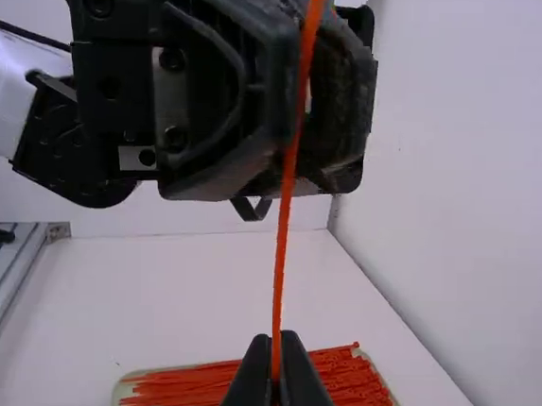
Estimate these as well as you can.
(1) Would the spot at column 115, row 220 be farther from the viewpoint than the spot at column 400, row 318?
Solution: yes
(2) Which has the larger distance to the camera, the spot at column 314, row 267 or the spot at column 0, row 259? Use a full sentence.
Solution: Between the spot at column 314, row 267 and the spot at column 0, row 259, the object deeper in the scene is the spot at column 314, row 267.
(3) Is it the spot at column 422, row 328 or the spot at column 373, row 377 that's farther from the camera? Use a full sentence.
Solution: Between the spot at column 373, row 377 and the spot at column 422, row 328, the one that lies farther from the camera is the spot at column 422, row 328.
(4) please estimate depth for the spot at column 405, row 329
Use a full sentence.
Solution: The spot at column 405, row 329 appears at a camera distance of 65.4cm.
